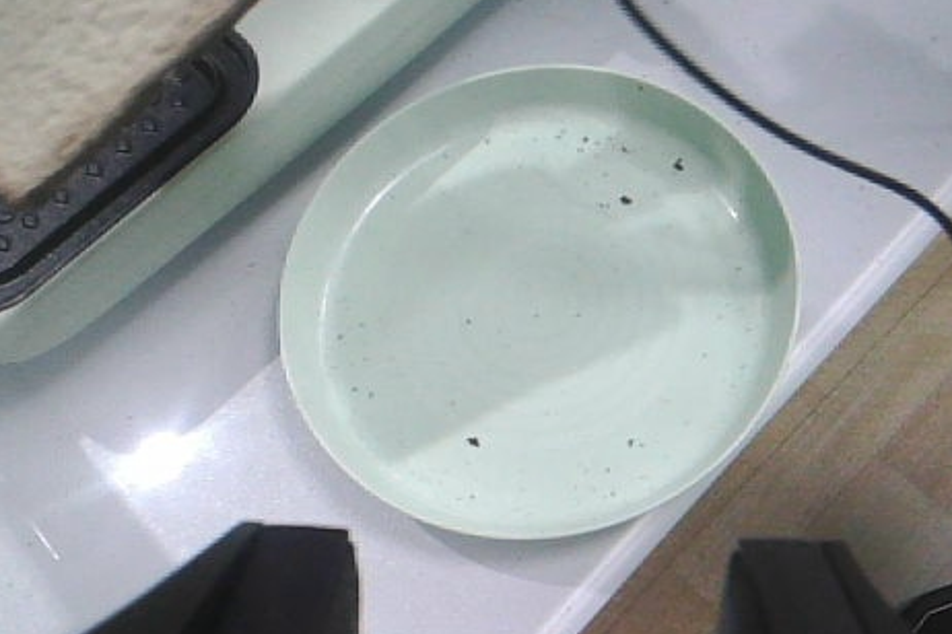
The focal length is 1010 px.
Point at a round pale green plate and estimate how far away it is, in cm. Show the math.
Position in the image: (536, 311)
Endpoints: (281, 302), (796, 302)
Span in the image = 796 − 281 = 515 px
Actual span ≈ 18.4 cm
Depth = focal length × actual span ÷ span in the image = 1010 × 18.4 ÷ 515 = 36.1 cm
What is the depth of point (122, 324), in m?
0.396
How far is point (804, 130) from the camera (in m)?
0.389
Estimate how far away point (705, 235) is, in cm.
37.3
